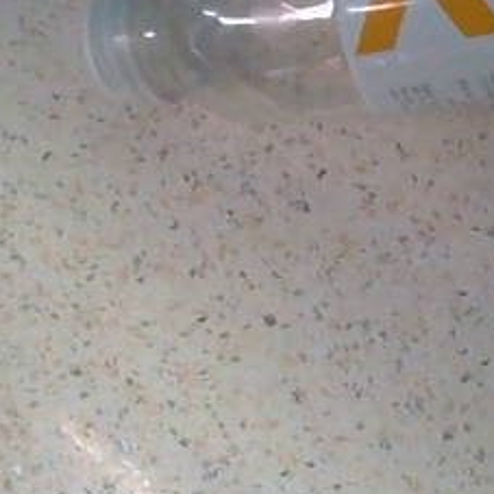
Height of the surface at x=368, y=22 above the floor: 6cm
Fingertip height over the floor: 16cm
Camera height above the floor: 25cm
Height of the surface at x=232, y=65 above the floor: 5cm
